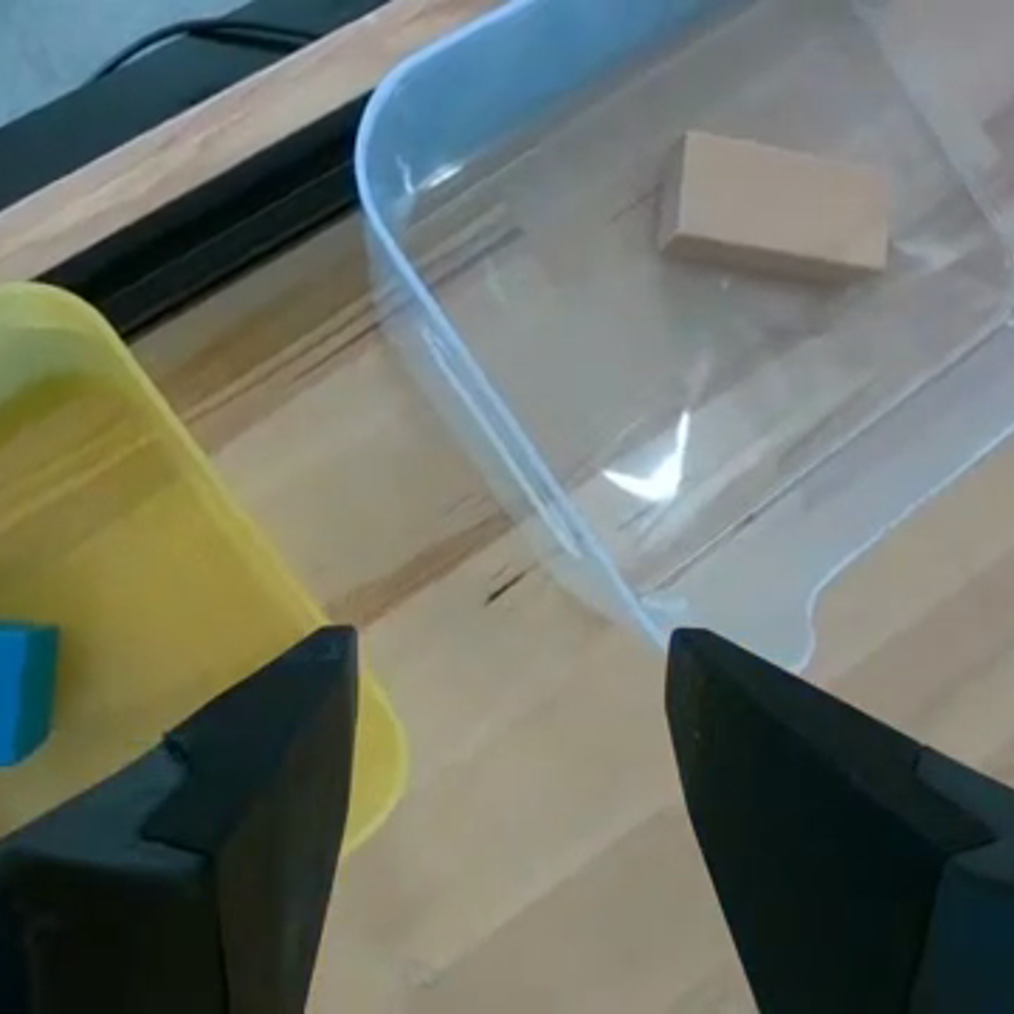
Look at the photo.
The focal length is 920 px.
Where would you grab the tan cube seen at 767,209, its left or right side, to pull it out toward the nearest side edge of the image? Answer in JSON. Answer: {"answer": "right"}
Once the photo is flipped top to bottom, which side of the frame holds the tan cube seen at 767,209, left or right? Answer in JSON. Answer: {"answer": "right"}
